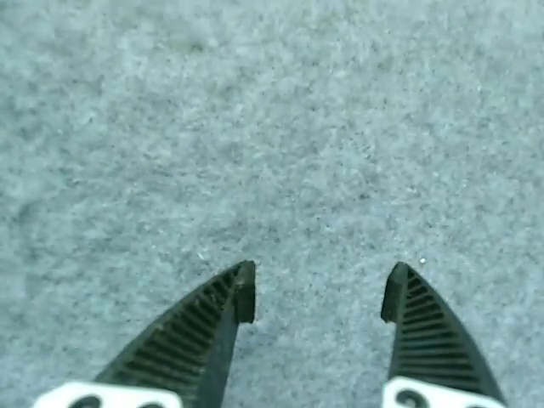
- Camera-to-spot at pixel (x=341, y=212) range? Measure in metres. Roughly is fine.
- 0.14 m
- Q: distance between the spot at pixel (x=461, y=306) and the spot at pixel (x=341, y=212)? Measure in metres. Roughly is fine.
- 0.06 m
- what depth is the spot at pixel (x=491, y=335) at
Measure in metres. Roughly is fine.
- 0.15 m
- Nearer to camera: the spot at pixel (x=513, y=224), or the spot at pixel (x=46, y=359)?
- the spot at pixel (x=46, y=359)
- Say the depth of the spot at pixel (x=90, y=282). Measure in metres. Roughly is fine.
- 0.13 m
